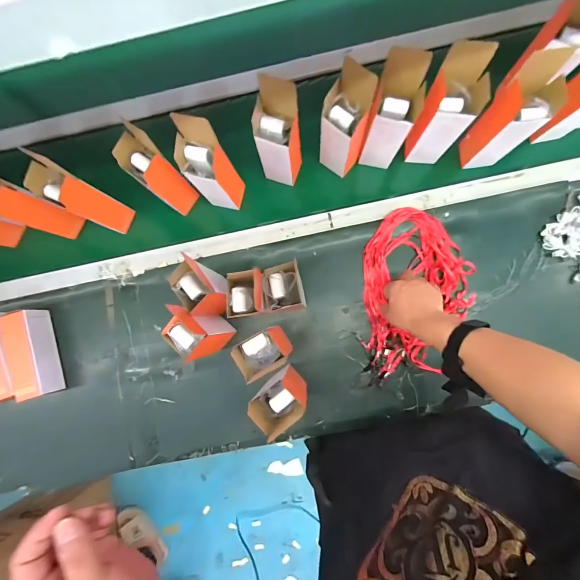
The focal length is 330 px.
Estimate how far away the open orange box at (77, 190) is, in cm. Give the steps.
Edge pixels: (22, 151), (135, 212)
Real size ≈ 24.2 cm
Size in pixels = √((135 - 22)² + (212 - 151)²) = 128 px
Distance = focal length · real size / size in pixels = 330 · 24.2 / 128 = 62.4 cm
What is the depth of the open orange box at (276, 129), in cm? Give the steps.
Edge pixels: (272, 75), (279, 183)
Real size ≈ 19.6 cm
Size in pixels = √((279 - 272)² + (183 - 75)²) = 108 px
Distance = focal length · real size / size in pixels = 330 · 19.6 / 108 = 59.9 cm
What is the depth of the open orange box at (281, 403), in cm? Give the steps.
Edge pixels: (254, 423), (305, 381)
Real size ≈ 11.8 cm
Size in pixels = √((305 - 254)² + (423 - 381)²) = 66 px
Distance = focal length · real size / size in pixels = 330 · 11.8 / 66 = 59.0 cm
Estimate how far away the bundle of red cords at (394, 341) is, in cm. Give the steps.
Edge pixels: (419, 209), (419, 369)
Real size ≈ 32.5 cm
Size in pixels = 369 - 209 = 160 px
Distance = focal length · real size / size in pixels = 330 · 32.5 / 160 = 67.0 cm
